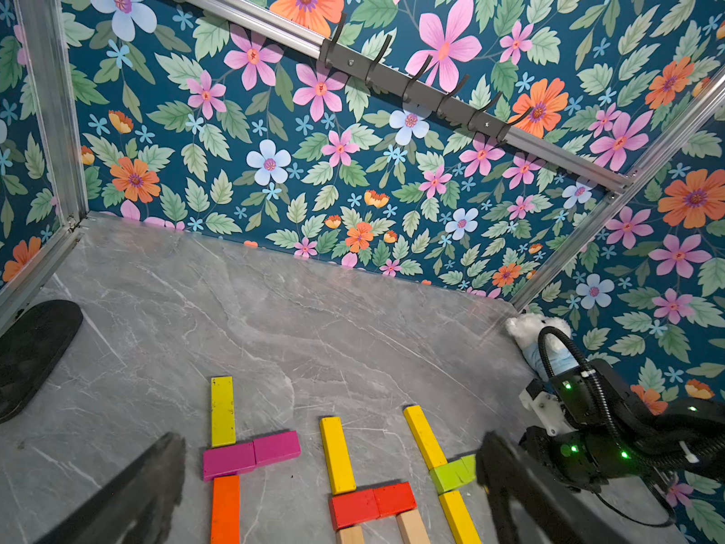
* **far object point <200, 472> vs point <134, 53>:** Point <134, 53>.
* **point <567, 174> z distance from camera:** 76.6 cm.
* **point <384, 364> depth:** 58.8 cm.
* **point <520, 293> vs point <167, 138> nearer camera:** Point <167, 138>.
* **camera range to point <382, 150>:** 63.5 cm.
* **real distance point <134, 53> to point <384, 364>:** 64.4 cm.
